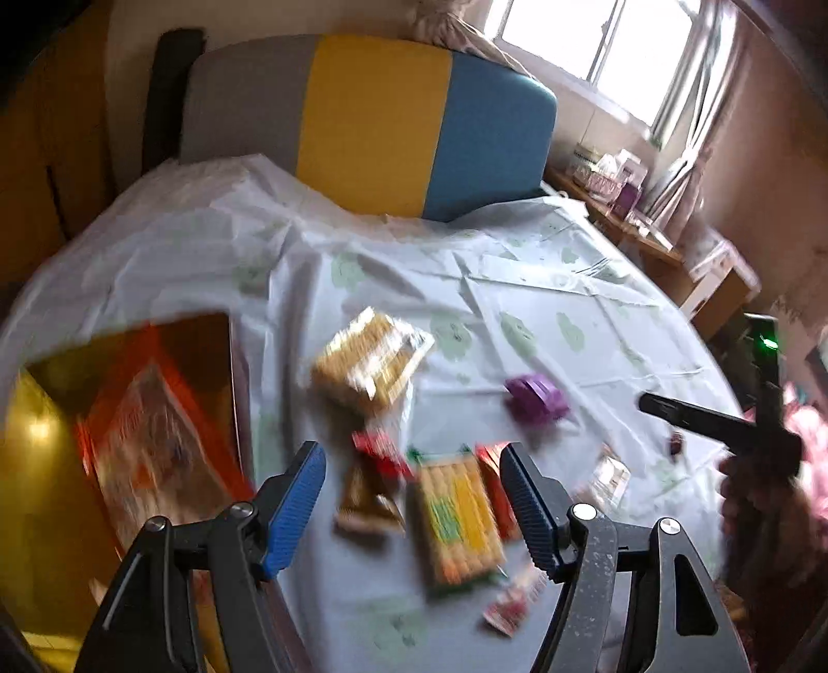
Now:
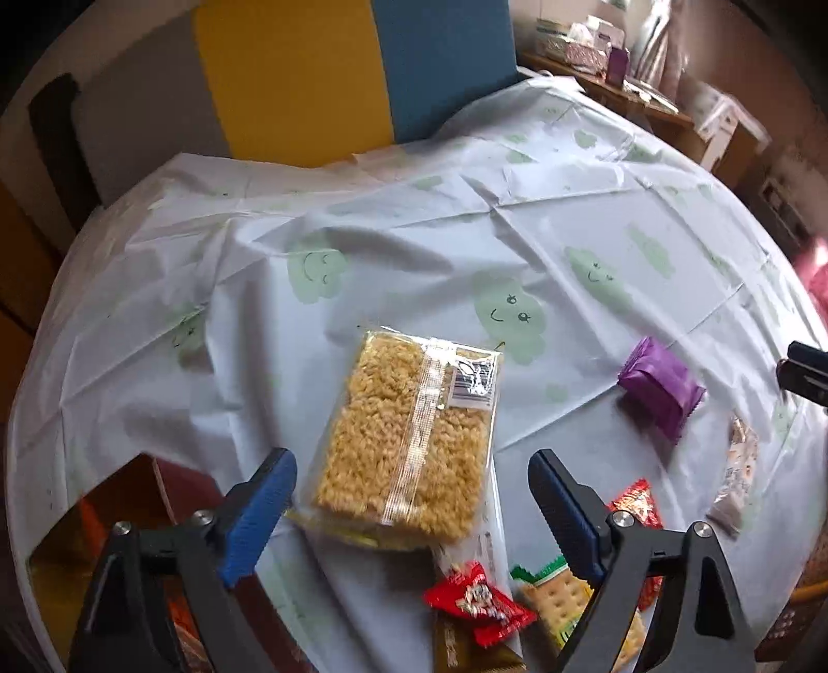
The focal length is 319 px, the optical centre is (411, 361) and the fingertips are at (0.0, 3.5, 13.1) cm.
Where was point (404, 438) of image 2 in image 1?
[371, 353]
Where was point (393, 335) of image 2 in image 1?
[381, 313]
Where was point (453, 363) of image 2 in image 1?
[408, 335]
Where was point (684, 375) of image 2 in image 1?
[557, 398]
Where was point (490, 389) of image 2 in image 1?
[421, 347]
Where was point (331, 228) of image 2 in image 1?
[362, 254]
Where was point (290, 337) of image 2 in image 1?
[322, 300]
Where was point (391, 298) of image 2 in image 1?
[384, 304]
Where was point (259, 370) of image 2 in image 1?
[297, 311]
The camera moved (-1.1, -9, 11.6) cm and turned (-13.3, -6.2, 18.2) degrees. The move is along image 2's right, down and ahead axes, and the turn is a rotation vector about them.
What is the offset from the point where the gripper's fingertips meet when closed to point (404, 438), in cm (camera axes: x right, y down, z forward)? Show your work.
Match in image 1: (371, 353)
Lens distortion: small
With the camera's turn undone = (371, 353) rotated by (13.3, 6.2, -18.2) degrees = (392, 287)
Disparity in y = 287 - 438 = -151 px
Pixels from centre = 287 - 361 = -74 px
Depth = (focal length * move down - pixels from centre * move ahead) / disparity = (319 * (-9) - (-74) * 11.6) / (-151) = (-2871 - (-858.4)) / (-151) = -2012.6 / (-151) = 13.3 cm
Right of the camera = (x - centre x) * depth / focal length = (404 - 411) * 13.3 / 319 = -0.3 cm
Down from the camera = (y - centre y) * depth / focal length = (438 - 361) * 13.3 / 319 = 3.2 cm
From the fingertips = (right, down, depth) - fingertips = (-0.3, 3.2, 13.3) - (0.0, 3.5, 13.1) = (-0.3, -0.3, 0.2) cm
Would closing now pinch that exact spot? yes
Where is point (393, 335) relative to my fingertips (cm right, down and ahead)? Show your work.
Match in image 1: (381, 313)
Lens distortion: small
With the camera's turn undone = (381, 313) rotated by (13.3, 6.2, -18.2) degrees = (388, 242)
Disparity in y = 242 - 335 = -93 px
Pixels from centre = 242 - 361 = -119 px
Depth = (focal length * move down - pixels from centre * move ahead) / disparity = (319 * (-9) - (-119) * 11.6) / (-93) = (-2871 - (-1380.4)) / (-93) = -1490.6 / (-93) = 16.0 cm
Right of the camera = (x - centre x) * depth / focal length = (393 - 411) * 16.0 / 319 = -0.9 cm
Down from the camera = (y - centre y) * depth / focal length = (335 - 361) * 16.0 / 319 = -1.3 cm
From the fingertips = (right, down, depth) - fingertips = (-0.9, -1.3, 16.0) - (0.0, 3.5, 13.1) = (-0.9, -4.8, 2.9) cm
Would closing now pinch that exact spot? no
